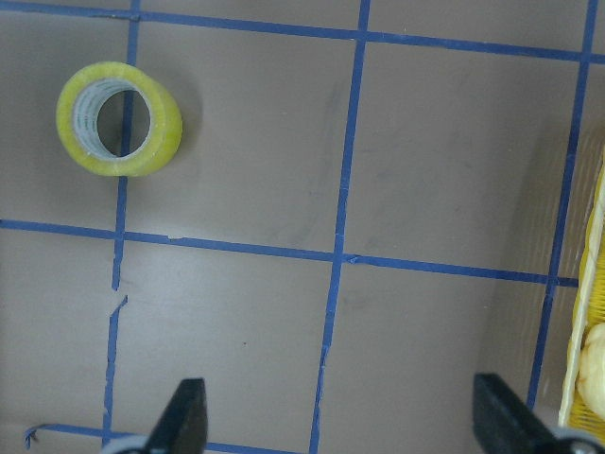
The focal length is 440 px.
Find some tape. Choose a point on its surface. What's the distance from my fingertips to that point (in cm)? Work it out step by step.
Where the fingertips would meet: at (337, 388), depth ≈ 16.0 cm
Tape: at (89, 89), depth ≈ 42.9 cm
Forward = object depth - fingertip depth = 42.9 - 16.0 = 26.9 cm
Right of the fingertips ≈ -22.6 cm
Down from the fingertips ≈ -19.2 cm
Total distance = √(forward² + right² + down²) = √(26.9² + (-22.6)² + (-19.2)²) = 40.0 cm
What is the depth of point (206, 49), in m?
0.464
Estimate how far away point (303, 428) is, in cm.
50.4
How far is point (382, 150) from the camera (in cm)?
47.0
